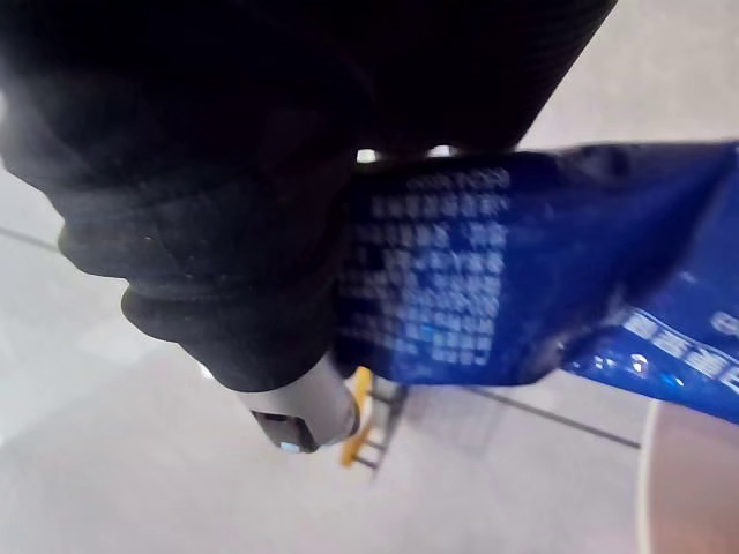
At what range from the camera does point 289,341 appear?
0.071m

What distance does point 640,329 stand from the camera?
8.6cm

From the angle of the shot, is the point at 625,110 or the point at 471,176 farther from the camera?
the point at 625,110

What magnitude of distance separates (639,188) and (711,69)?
29.4 centimetres

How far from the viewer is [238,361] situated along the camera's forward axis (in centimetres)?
7.0

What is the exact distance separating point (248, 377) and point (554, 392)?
1.396ft

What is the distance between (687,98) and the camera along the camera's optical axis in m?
0.256

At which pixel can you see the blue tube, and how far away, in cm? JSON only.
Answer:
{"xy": [497, 278], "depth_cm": 8.5}

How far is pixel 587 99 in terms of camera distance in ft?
0.926

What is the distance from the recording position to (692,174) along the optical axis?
2.76 inches

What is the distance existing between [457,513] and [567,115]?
58.0cm

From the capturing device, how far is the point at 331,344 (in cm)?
8.6

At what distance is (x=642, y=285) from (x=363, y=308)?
2.62 inches

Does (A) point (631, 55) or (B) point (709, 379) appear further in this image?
(A) point (631, 55)

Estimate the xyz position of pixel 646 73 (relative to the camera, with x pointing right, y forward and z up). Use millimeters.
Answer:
(215, 260, 164)

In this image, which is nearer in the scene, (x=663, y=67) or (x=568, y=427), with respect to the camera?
(x=663, y=67)

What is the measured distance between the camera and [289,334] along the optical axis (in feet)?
0.229

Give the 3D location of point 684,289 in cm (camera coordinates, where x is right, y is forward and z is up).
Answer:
(7.4, 8.0, 0.0)
